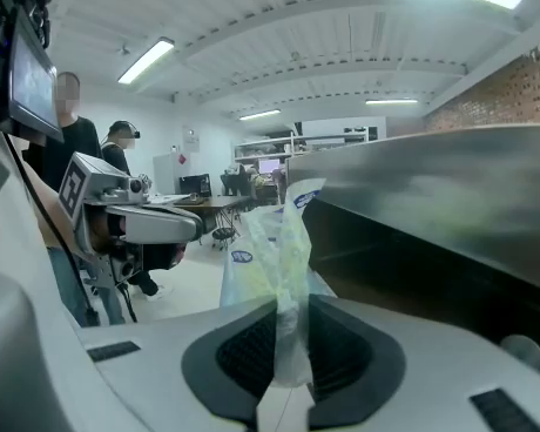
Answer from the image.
camera range to the point at (241, 79) = 9.4 feet
camera-to-point at (369, 229) distance = 1.7 feet
estimated depth of the point at (221, 62) = 7.4 feet
